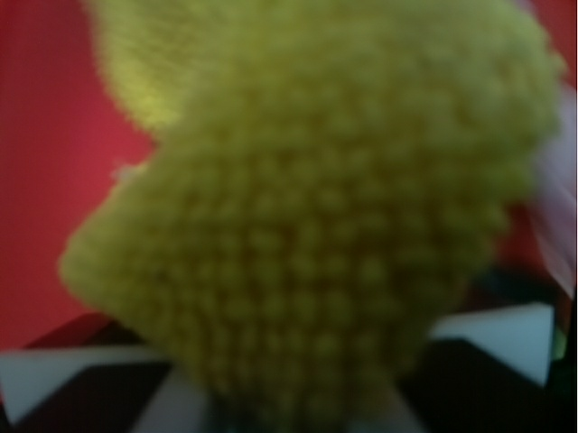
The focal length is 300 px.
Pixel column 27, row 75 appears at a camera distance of 13.0 cm.
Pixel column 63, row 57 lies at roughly 12.9 cm from the camera.
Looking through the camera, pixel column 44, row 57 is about 12.9 cm away.
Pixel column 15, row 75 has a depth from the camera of 13.0 cm.
